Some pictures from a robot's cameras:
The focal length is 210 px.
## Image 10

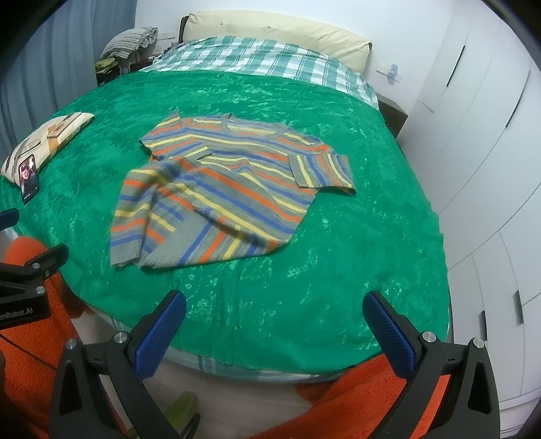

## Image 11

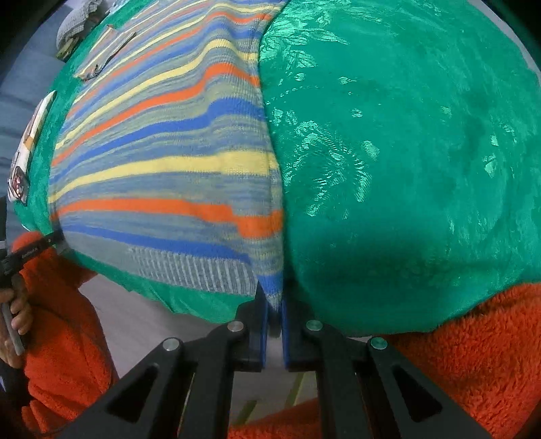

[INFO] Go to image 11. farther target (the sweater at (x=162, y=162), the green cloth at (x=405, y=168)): The sweater.
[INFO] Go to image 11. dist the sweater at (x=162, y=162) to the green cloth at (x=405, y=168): 0.132 m.
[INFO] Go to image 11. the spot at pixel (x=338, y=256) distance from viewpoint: 0.094 m.
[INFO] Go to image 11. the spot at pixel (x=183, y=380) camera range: 0.053 m.
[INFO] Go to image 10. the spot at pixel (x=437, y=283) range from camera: 0.336 m.
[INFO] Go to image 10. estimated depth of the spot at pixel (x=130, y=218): 0.279 m.
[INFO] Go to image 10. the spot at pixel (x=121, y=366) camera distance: 0.046 m.
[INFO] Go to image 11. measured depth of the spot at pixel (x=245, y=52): 0.092 m.
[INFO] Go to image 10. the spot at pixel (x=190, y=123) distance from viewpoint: 0.484 m.
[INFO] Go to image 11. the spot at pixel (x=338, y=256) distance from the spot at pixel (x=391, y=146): 0.061 m.
